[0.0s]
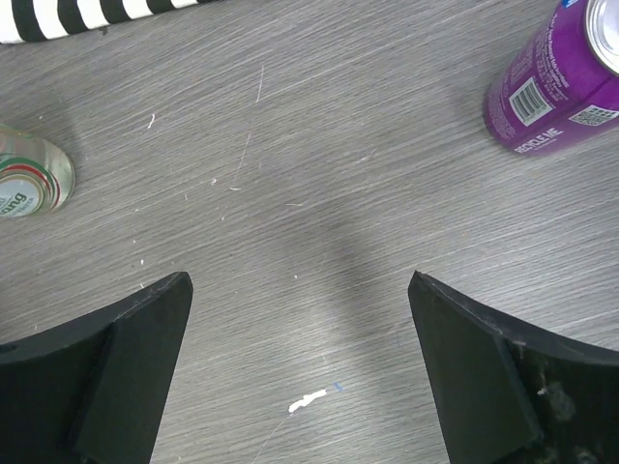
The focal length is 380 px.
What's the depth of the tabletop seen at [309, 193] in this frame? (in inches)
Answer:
~11.0 inches
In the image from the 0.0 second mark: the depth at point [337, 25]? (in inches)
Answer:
~10.9 inches
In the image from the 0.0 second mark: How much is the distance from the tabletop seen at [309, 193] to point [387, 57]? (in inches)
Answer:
~4.4 inches
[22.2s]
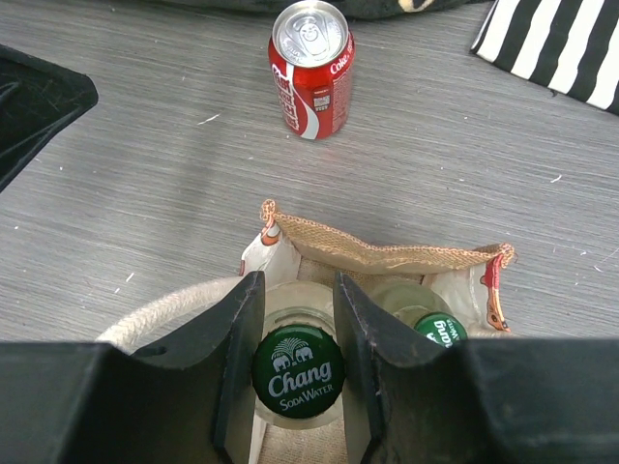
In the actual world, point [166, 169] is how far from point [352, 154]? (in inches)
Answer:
~7.3 inches
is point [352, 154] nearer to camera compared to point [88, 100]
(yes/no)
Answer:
no
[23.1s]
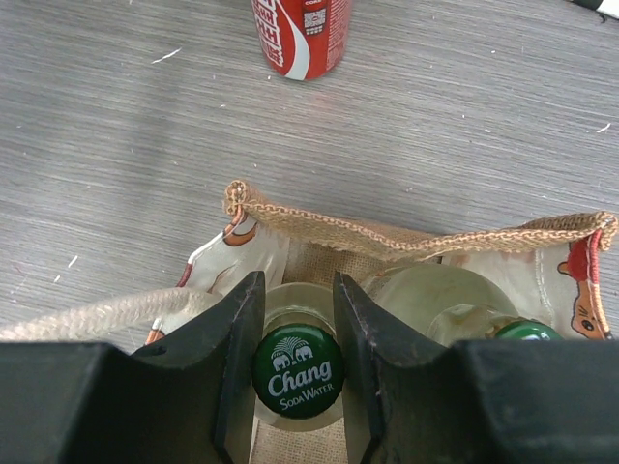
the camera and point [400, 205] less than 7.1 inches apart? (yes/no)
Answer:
no
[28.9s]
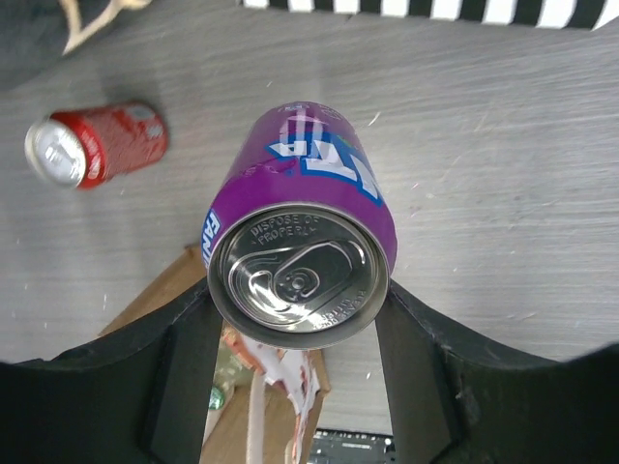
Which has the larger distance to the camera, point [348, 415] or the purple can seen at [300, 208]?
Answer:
point [348, 415]
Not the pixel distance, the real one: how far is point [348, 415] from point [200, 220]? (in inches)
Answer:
~12.3 inches
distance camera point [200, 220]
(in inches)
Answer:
~16.7 inches
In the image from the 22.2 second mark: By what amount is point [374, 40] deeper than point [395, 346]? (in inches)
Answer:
~12.3 inches
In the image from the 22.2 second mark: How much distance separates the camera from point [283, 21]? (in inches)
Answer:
~10.6 inches
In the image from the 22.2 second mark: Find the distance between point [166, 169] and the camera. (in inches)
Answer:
~14.9 inches
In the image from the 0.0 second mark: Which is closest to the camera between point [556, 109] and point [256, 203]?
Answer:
point [556, 109]
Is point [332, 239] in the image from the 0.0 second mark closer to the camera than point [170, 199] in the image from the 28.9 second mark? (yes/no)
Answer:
yes
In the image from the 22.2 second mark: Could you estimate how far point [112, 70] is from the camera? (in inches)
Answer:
~15.8 inches
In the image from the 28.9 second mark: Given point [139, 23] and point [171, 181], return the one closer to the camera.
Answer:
point [139, 23]
